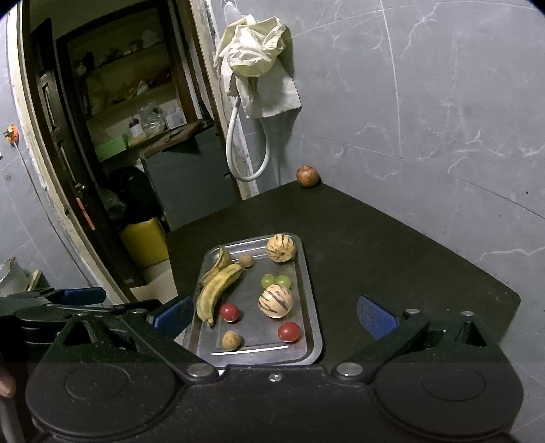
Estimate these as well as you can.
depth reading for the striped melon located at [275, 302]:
35.5cm
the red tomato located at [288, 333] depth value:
33.1cm
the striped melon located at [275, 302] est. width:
4.8cm
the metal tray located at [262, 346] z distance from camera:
34.5cm
